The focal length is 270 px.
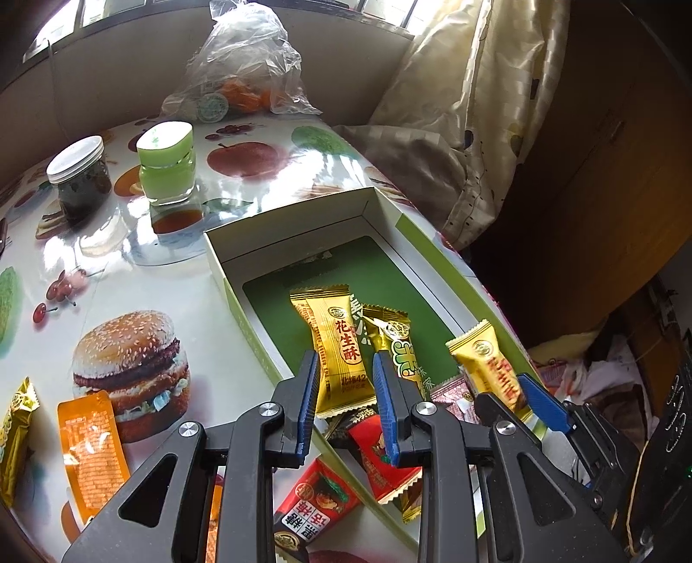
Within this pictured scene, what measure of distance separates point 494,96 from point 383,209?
1.510 feet

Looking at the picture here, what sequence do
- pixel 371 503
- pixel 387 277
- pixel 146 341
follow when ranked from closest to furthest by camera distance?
1. pixel 371 503
2. pixel 146 341
3. pixel 387 277

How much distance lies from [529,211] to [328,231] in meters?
0.77

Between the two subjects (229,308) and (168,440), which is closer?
(168,440)

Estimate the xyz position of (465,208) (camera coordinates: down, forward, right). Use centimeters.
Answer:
(-18.3, 52.4, 26.7)

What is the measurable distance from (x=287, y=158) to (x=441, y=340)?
0.25 metres

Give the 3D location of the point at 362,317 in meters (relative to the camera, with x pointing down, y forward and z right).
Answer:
(0.017, 0.168, 0.011)

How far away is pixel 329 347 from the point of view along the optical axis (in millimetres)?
142

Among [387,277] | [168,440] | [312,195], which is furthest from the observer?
[312,195]

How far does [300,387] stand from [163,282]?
0.448 ft

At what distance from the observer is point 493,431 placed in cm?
6.4

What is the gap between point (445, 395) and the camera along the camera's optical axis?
0.15m

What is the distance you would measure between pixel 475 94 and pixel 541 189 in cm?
39.9

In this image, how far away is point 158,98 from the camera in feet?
0.93

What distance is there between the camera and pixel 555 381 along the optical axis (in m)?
0.60

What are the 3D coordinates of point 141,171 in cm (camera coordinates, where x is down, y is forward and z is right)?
(-10.2, 16.1, -17.3)

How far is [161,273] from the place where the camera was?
0.16 metres

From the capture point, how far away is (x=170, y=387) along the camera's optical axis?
0.12 metres

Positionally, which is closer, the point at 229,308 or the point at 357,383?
the point at 357,383

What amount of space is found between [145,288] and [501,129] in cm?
64.2

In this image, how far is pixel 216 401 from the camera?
129 mm

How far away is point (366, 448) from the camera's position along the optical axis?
0.11 meters

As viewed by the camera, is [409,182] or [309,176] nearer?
[309,176]
